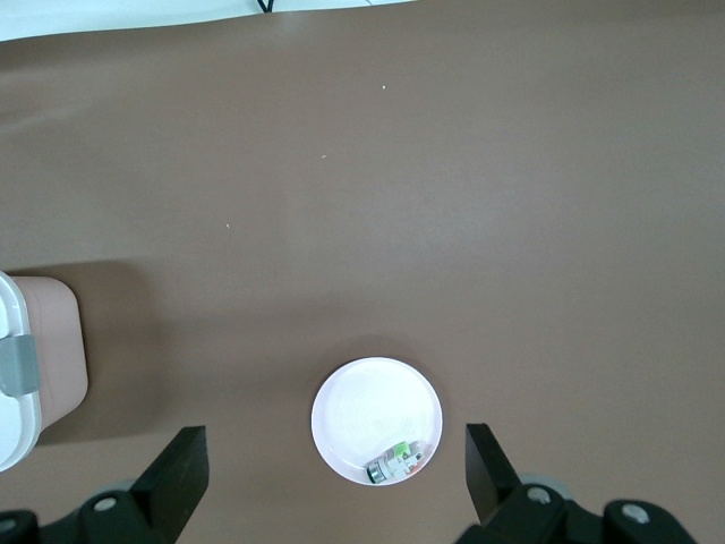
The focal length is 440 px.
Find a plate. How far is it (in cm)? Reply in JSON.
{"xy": [376, 405], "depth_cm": 62.2}
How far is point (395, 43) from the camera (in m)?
0.610
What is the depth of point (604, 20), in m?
0.605
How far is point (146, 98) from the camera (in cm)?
61.6
